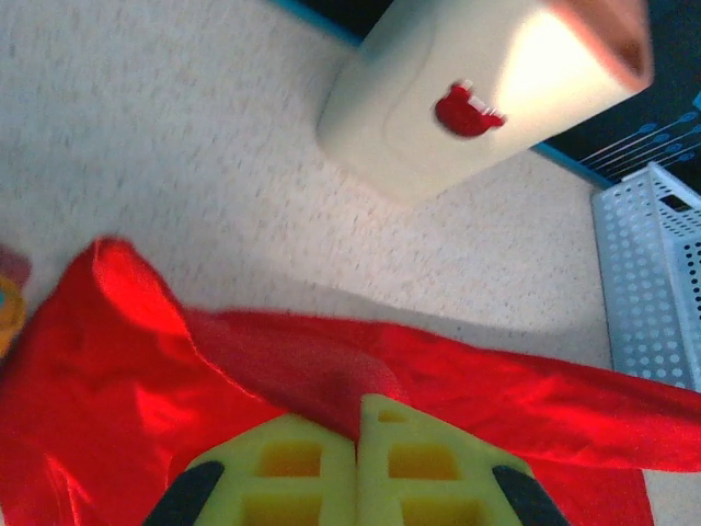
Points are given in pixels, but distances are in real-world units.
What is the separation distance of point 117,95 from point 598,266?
1.869 ft

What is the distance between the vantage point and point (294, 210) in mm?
330

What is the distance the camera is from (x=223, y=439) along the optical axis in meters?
0.250

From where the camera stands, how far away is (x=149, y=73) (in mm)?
296

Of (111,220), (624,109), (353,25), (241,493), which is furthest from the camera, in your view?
(624,109)

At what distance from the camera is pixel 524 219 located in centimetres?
49.5

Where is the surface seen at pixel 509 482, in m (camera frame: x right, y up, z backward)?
(0.022, -0.031, -0.059)

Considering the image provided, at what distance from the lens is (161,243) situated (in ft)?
0.886

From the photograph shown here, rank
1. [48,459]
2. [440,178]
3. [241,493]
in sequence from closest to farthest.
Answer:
[241,493] < [48,459] < [440,178]

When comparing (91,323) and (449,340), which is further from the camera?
(449,340)

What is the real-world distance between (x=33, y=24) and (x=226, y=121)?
0.412 ft

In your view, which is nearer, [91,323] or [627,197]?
[91,323]

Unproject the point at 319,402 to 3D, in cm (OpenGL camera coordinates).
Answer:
(-0.6, -2.8, -8.5)

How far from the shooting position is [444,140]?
0.997 ft

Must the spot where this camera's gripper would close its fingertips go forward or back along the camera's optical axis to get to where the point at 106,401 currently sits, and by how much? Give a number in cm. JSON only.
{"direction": "forward", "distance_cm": 13.1}

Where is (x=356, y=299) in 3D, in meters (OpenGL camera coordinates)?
(0.005, -0.029, -0.338)

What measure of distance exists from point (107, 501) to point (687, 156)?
77.8 cm

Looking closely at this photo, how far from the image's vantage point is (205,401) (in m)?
0.249

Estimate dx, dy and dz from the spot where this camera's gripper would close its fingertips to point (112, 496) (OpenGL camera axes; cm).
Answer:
(-12.3, -8.5, -12.2)

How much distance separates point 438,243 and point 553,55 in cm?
20.3

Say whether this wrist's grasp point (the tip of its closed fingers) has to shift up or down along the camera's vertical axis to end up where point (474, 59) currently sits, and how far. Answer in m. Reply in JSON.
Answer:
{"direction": "up", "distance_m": 0.151}

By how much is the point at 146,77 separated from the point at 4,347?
0.663ft

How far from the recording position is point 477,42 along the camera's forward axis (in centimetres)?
23.5

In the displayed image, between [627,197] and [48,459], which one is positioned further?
[627,197]

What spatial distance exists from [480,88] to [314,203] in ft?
0.486

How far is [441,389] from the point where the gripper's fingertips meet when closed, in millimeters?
270

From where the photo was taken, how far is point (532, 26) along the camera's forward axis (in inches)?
8.62
